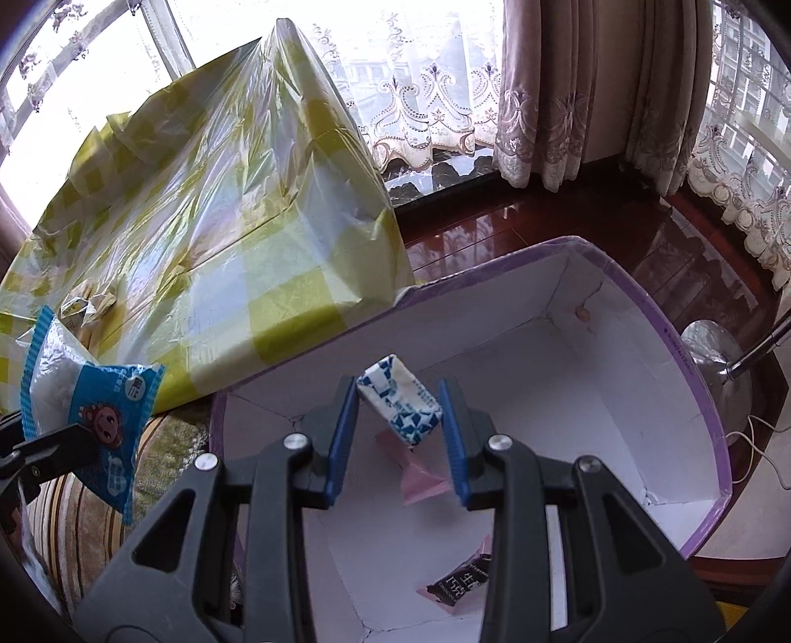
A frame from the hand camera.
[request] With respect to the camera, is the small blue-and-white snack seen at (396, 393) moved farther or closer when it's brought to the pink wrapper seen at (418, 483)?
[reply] farther
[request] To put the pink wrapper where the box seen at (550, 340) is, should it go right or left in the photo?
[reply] right
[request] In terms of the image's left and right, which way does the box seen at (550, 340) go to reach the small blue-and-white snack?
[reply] left
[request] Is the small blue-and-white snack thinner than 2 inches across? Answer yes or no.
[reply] yes
